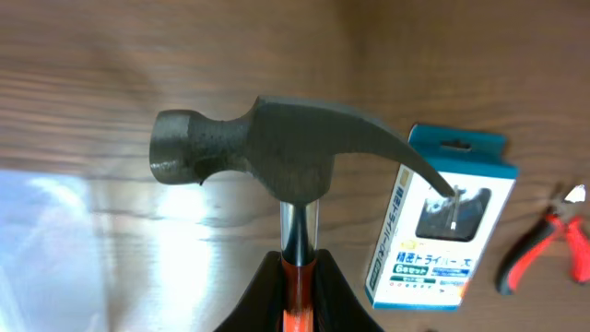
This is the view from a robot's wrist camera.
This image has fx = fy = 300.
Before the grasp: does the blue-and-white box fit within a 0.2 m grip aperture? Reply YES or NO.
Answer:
YES.
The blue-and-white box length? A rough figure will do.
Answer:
Around 0.15 m long.
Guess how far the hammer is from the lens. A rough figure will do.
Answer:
About 0.07 m.
